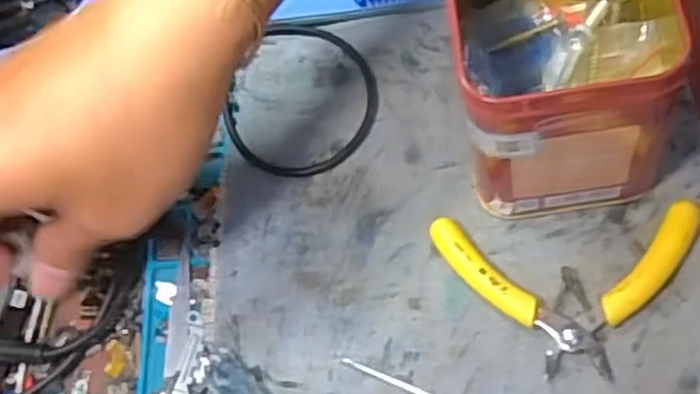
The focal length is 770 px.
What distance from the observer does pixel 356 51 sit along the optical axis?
38.1 centimetres

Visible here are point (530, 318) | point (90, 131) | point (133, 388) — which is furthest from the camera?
point (133, 388)

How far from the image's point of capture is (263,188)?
14.14 inches

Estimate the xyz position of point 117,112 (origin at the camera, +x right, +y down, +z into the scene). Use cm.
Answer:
(-7.5, -2.8, 25.2)

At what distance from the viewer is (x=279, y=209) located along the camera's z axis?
14.00 inches

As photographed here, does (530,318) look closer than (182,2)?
No

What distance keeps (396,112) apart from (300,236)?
75 millimetres

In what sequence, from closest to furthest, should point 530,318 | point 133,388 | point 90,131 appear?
point 90,131, point 530,318, point 133,388

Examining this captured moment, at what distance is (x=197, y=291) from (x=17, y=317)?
0.086 m

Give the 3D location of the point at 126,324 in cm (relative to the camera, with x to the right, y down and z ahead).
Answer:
(-9.9, 5.6, 34.7)

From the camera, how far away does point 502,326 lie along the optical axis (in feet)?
1.027

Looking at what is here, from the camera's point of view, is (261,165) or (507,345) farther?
(261,165)

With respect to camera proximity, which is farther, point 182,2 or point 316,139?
point 316,139

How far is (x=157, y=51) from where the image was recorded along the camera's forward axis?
252 mm

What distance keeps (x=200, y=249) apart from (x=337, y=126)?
85 mm

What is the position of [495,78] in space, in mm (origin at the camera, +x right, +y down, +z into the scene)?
(61, -50, 321)

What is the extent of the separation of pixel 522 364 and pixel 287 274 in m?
0.107

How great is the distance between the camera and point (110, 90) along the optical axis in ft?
0.823

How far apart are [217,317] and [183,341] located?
0.017 metres

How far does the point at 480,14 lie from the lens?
33.5cm

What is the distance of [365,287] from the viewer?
333mm

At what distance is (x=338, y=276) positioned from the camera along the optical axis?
33.7 cm

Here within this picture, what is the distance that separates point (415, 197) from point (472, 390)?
0.088 meters
